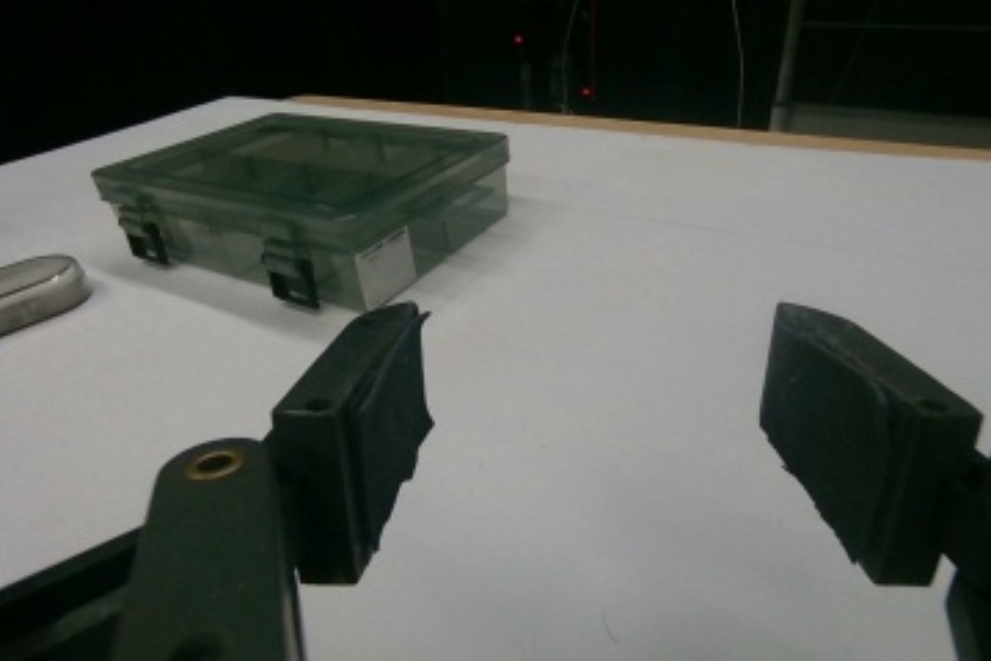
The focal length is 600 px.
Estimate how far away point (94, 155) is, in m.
0.526
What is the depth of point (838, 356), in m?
0.083
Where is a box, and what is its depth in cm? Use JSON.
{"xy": [317, 205], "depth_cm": 26.1}
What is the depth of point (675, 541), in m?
0.167
